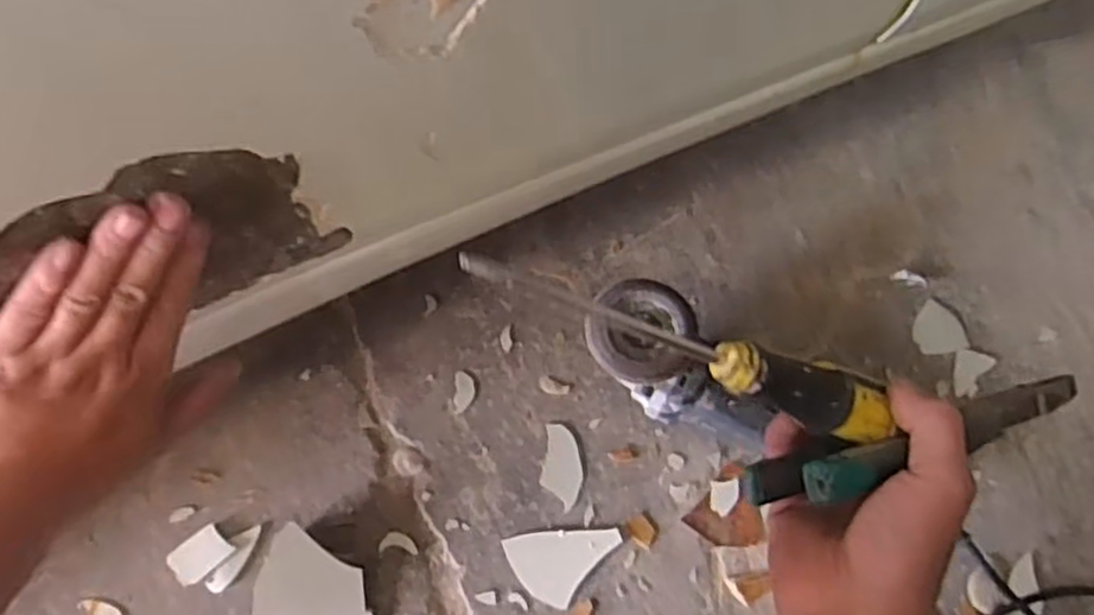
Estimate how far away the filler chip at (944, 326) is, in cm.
76.4
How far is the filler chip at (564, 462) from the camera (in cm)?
72.7
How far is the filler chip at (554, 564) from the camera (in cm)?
69.4
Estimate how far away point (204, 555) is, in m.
0.698
